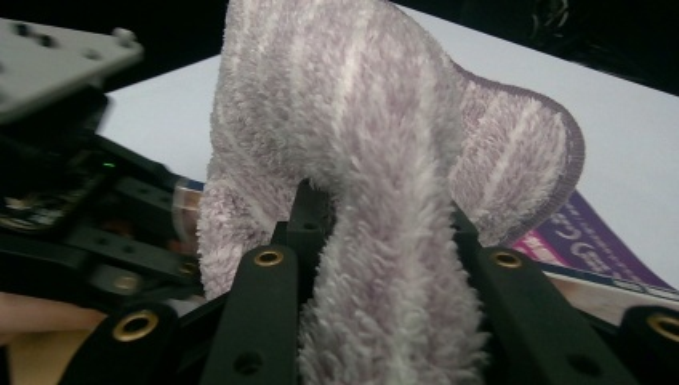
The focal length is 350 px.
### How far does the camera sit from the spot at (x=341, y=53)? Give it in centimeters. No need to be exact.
9

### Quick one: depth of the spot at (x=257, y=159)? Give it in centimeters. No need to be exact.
11

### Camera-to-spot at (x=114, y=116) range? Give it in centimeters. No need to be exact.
36

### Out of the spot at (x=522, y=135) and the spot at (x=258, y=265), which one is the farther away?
spot at (x=522, y=135)

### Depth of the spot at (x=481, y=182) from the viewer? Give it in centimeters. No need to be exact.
13

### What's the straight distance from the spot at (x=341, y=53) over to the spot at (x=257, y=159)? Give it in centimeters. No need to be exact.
4

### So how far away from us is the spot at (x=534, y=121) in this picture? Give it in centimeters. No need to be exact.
14

